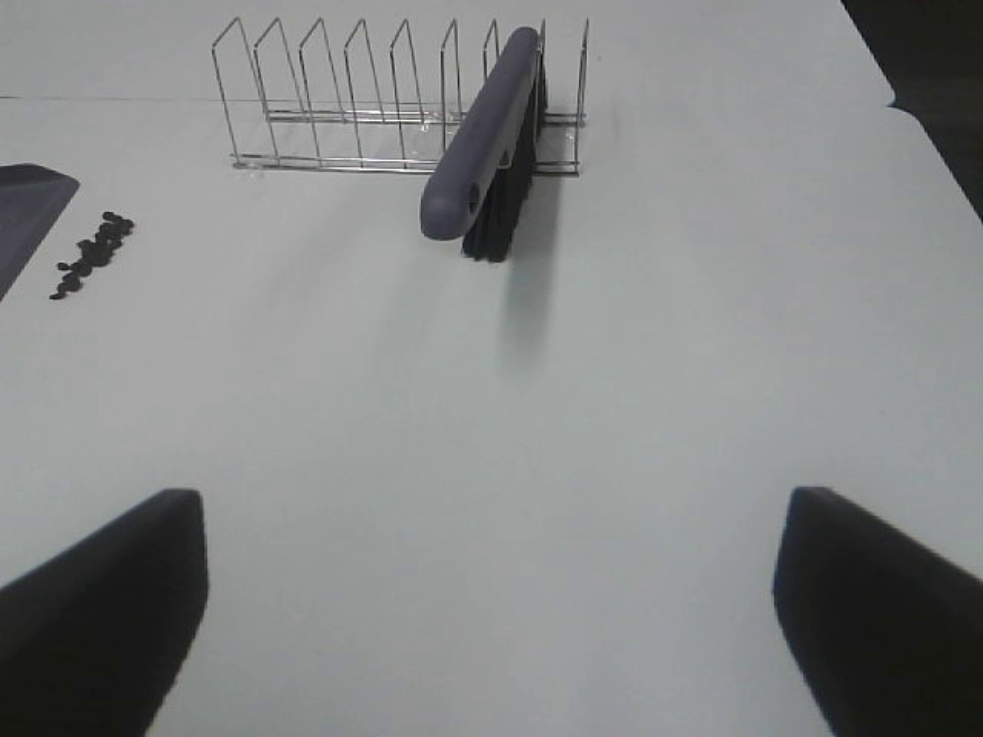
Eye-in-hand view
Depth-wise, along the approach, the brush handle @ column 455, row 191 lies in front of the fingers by 30.0 cm.
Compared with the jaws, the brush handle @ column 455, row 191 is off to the left.
